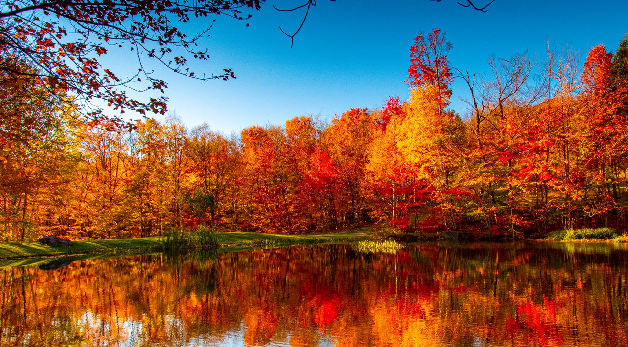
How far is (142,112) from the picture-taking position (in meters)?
5.41

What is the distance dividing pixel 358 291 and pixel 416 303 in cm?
185

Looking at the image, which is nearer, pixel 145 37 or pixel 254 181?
pixel 145 37

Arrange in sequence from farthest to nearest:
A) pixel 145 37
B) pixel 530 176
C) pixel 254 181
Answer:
pixel 254 181, pixel 530 176, pixel 145 37

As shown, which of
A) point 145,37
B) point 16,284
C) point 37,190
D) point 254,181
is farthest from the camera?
point 254,181

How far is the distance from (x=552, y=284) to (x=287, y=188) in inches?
1105

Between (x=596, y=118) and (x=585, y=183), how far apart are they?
4.14 metres

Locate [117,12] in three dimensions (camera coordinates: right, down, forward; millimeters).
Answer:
(-2334, -1920, 4604)

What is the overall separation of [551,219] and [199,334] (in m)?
26.1

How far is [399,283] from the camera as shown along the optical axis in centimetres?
1082

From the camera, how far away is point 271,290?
10303 millimetres

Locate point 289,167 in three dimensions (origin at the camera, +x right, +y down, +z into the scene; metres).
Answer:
(-2.35, -0.61, 37.75)

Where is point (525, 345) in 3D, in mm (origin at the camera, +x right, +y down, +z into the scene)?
(3071, 2485, 5474)

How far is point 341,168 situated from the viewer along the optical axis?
35.7 meters

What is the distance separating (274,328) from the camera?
6.91 metres

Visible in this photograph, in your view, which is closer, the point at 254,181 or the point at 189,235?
the point at 189,235

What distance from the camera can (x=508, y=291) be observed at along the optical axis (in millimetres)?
9085

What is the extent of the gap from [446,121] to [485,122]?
1321 centimetres

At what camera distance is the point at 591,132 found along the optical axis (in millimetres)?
23331

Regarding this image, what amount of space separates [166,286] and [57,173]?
1153 centimetres

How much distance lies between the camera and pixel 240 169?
36.4 m

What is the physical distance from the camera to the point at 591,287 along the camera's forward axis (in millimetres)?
9064

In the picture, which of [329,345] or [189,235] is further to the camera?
[189,235]
